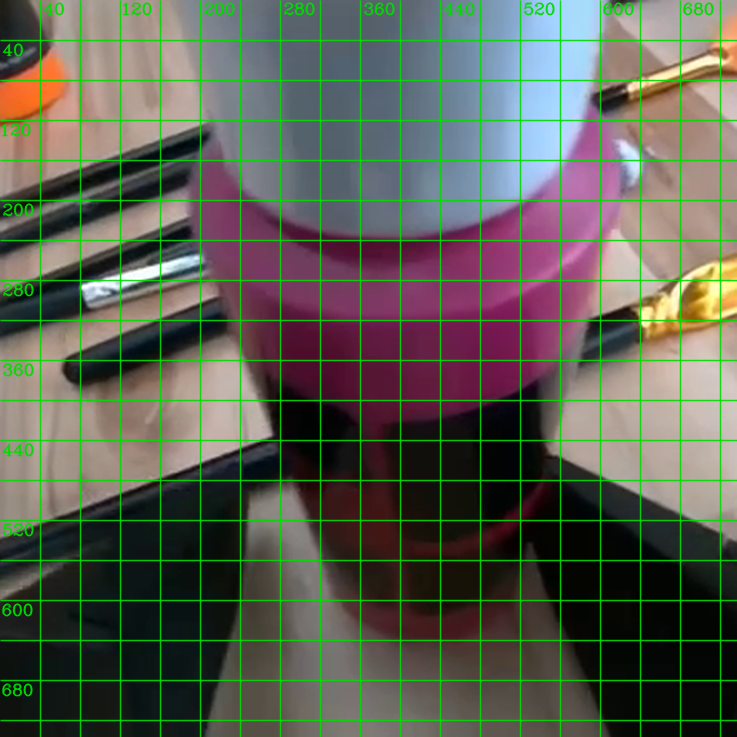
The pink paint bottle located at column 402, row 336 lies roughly 6.6 cm from the fingertips.
